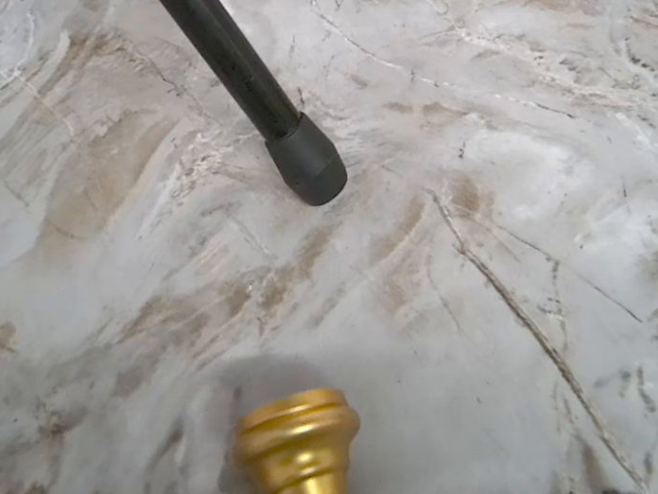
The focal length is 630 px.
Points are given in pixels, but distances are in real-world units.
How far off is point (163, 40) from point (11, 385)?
0.422ft

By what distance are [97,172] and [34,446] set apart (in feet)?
0.27

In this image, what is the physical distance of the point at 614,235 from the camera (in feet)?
0.64

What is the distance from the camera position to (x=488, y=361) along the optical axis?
6.99 inches

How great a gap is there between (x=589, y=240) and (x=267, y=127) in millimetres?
100

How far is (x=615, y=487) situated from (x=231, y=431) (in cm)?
9.4

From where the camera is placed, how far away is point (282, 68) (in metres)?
0.23

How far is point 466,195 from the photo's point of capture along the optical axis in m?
0.20

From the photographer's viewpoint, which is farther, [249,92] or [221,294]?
[221,294]

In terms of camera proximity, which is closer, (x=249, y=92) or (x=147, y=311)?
(x=249, y=92)

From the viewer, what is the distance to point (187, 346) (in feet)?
0.59

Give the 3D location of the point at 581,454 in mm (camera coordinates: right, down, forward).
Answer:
(61, 47, 167)

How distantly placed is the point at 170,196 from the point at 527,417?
120 mm

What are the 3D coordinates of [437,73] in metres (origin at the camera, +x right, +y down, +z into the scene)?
(0.038, -0.059, 0.227)

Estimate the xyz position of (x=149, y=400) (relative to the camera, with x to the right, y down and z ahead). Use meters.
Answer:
(-0.049, 0.038, 0.174)

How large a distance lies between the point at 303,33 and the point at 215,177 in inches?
2.71

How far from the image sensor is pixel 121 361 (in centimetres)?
17.8

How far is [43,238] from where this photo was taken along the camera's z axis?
0.648 ft

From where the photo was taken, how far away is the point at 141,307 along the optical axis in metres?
0.19

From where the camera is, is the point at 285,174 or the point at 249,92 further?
the point at 285,174

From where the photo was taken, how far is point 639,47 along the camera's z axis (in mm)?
231
